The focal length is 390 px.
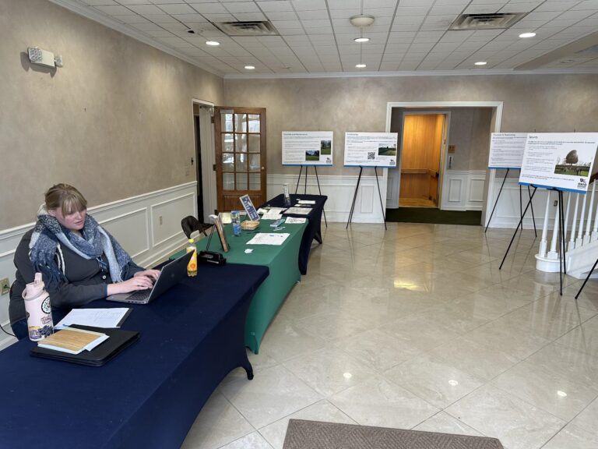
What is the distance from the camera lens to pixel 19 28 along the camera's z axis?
9.68 ft

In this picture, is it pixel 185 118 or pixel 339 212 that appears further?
pixel 339 212

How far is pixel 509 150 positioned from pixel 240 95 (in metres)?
4.85

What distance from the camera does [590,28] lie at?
4.12 m

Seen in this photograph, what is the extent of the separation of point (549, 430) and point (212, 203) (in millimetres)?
6371

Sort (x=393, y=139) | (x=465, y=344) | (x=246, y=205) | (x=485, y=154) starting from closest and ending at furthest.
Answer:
(x=465, y=344)
(x=246, y=205)
(x=393, y=139)
(x=485, y=154)

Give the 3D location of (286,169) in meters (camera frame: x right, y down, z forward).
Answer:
(-0.25, -1.07, 7.65)

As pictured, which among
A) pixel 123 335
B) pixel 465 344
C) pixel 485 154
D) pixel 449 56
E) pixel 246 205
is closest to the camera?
pixel 123 335

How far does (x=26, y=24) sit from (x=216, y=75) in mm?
4178

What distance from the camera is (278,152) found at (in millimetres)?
7582

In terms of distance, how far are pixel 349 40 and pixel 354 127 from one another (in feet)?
8.55

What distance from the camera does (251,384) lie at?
254cm

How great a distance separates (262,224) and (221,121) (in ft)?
11.9

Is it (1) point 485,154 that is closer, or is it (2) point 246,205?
(2) point 246,205

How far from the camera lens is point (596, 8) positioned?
3.53m

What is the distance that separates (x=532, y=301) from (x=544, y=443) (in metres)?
2.17

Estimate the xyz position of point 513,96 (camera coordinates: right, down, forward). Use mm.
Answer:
(3699, -2208, 6754)

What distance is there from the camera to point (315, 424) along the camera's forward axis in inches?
86.1

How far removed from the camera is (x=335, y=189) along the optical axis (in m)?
7.64

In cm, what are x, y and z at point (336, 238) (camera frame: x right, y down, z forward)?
(62, 23, 647)

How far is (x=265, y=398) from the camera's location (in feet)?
7.90

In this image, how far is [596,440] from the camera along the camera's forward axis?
2.10 m

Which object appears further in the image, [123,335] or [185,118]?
[185,118]
